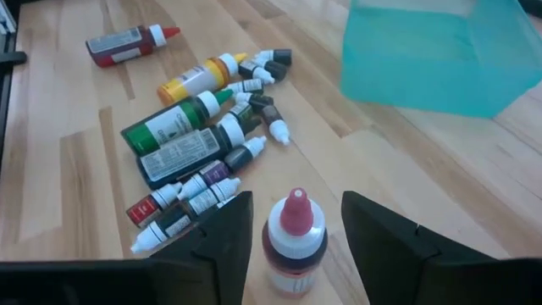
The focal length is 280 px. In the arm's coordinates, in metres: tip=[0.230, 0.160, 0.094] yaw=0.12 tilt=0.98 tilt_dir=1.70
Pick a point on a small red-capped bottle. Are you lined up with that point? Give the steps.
Small red-capped bottle: pixel (294, 232)
Going straight down, the gripper lands at: (296, 214)
Offset right in the image ≈ 0.000 m
Offset up in the image ≈ -0.003 m
Image right, in the arm's axes = (cos(yaw), sin(yaw)) = (cos(0.12), sin(0.12)) = (0.993, 0.120)
Image up, in the arm's axes = (-sin(yaw), cos(yaw)) = (-0.120, 0.993)
Move = offset right · image right + offset up · image up = 0.000 · (0.993, 0.120) + (-0.003) · (-0.120, 0.993) = (0.000, -0.003) m
Goal = tip + move = (0.230, 0.160) + (0.000, -0.003) = (0.230, 0.157) m
Distance to move = √(0.000² + (-0.003)²) = 0.003 m
Lined up (within 0.02 m)? 0.003 < 0.02, so yes
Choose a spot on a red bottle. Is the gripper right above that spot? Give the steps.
Red bottle: pixel (130, 43)
Going straight down, the gripper lands at: (296, 214)
Offset right in the image ≈ -0.200 m
Offset up in the image ≈ 0.282 m
Image right, in the arm's axes = (cos(yaw), sin(yaw)) = (cos(0.12), sin(0.12)) = (0.993, 0.120)
Image up, in the arm's axes = (-sin(yaw), cos(yaw)) = (-0.120, 0.993)
Move = offset right · image right + offset up · image up = -0.200 · (0.993, 0.120) + 0.282 · (-0.120, 0.993) = (-0.232, 0.256) m
Goal = tip + move = (0.230, 0.160) + (-0.232, 0.256) = (-0.002, 0.416) m
Distance to move = √((-0.232)² + 0.256²) = 0.345 m
Lined up (within 0.02 m)? 0.345 ≥ 0.02, so no
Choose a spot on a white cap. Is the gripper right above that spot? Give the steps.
White cap: pixel (279, 131)
Going straight down, the gripper lands at: (296, 214)
Offset right in the image ≈ -0.004 m
Offset up in the image ≈ 0.126 m
Image right, in the arm's axes = (cos(yaw), sin(yaw)) = (cos(0.12), sin(0.12)) = (0.993, 0.120)
Image up, in the arm's axes = (-sin(yaw), cos(yaw)) = (-0.120, 0.993)
Move = offset right · image right + offset up · image up = -0.004 · (0.993, 0.120) + 0.126 · (-0.120, 0.993) = (-0.019, 0.125) m
Goal = tip + move = (0.230, 0.160) + (-0.019, 0.125) = (0.211, 0.285) m
Distance to move = √((-0.019)² + 0.125²) = 0.126 m
Lined up (within 0.02 m)? 0.126 ≥ 0.02, so no
